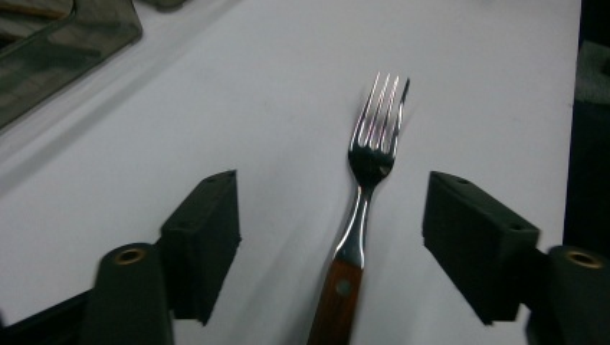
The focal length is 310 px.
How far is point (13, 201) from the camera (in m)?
0.14
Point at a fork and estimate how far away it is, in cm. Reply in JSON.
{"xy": [371, 151], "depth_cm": 16.1}
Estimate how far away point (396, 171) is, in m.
0.16
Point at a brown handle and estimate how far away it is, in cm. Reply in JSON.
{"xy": [331, 327], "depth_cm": 11.5}
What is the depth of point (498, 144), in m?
0.17
